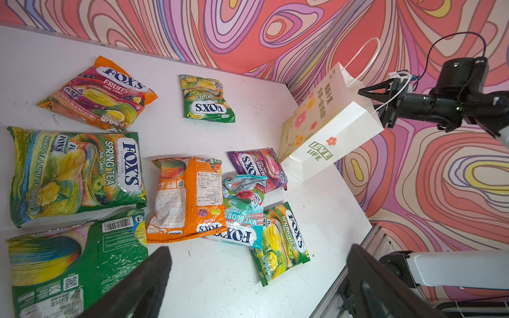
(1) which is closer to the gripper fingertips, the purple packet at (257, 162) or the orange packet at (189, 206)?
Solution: orange packet
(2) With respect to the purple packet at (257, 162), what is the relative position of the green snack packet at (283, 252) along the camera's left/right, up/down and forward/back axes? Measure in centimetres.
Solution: 5.7 right; 17.9 down; 8.4 back
